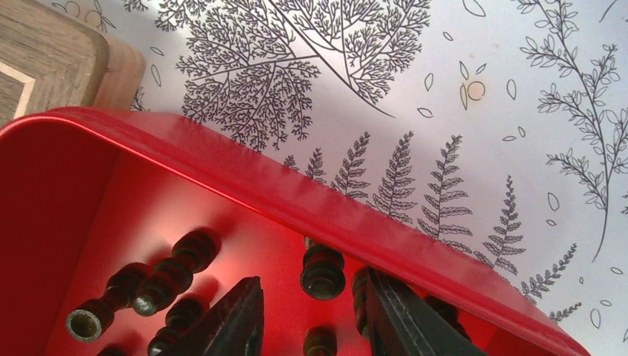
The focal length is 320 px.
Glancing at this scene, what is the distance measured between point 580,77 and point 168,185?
0.173m

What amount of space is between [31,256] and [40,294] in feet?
0.094

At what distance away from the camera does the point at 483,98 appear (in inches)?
5.04

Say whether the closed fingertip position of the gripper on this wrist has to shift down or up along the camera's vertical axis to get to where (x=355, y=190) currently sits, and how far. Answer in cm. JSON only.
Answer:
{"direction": "up", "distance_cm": 3.0}

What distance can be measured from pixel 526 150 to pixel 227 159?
119mm

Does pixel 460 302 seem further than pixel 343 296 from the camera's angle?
No

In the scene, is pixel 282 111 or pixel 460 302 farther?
pixel 282 111

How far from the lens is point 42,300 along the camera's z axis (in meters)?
0.131

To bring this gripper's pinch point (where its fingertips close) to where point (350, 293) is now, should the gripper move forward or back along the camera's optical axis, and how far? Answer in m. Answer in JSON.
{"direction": "forward", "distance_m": 0.046}

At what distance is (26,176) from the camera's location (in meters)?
0.091

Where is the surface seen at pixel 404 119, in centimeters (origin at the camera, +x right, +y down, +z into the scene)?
(3.7, -2.5, 13.1)

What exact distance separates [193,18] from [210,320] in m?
0.116

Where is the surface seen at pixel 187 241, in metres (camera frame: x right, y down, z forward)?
(-0.053, 0.025, 0.131)

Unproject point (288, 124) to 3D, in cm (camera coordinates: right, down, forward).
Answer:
(-1.1, -2.3, 13.3)

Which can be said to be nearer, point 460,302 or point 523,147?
point 460,302

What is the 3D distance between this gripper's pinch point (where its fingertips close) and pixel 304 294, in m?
0.050

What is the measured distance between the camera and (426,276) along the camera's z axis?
3.12 inches

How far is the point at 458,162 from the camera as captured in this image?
0.133m

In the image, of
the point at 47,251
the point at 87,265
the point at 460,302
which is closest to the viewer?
the point at 460,302

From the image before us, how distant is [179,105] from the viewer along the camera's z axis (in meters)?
0.133

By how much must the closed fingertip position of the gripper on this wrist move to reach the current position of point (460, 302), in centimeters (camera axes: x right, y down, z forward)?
(3.5, -0.3, -1.6)

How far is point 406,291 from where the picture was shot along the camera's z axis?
0.258 ft

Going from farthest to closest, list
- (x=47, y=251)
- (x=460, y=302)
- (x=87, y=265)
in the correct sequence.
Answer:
(x=87, y=265) > (x=47, y=251) > (x=460, y=302)

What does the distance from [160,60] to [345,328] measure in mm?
141

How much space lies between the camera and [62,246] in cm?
12.5

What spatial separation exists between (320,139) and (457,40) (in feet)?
0.218

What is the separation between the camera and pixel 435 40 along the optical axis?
0.410ft
